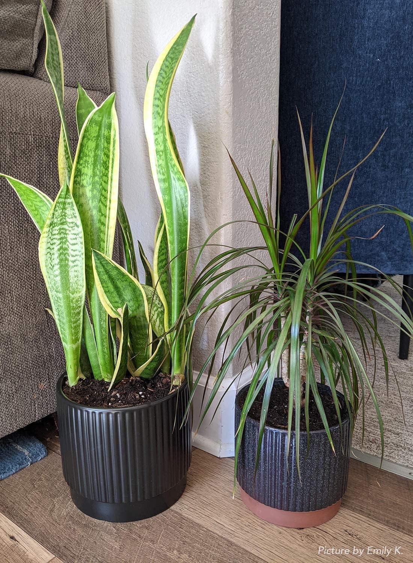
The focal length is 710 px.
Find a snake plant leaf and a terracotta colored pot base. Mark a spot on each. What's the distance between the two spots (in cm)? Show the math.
Snake plant leaf: at (169, 176), depth ≈ 95.9 cm
Terracotta colored pot base: at (290, 515), depth ≈ 97.2 cm
Difference in the image plane ≈ 49.3 cm
Depth difference = 97.2 − 95.9 = 1.3 cm
Straight-line distance = √(difference in the image plane² + depth difference²) = √(49.3² + 1.3²) = 49.3 cm
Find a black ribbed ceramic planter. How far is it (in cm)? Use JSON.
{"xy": [125, 455], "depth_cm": 96.1}
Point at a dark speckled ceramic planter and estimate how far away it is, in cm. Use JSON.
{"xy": [283, 474], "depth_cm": 94.2}
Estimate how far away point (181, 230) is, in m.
0.971
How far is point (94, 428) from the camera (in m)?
0.953
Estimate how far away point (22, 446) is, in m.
1.145
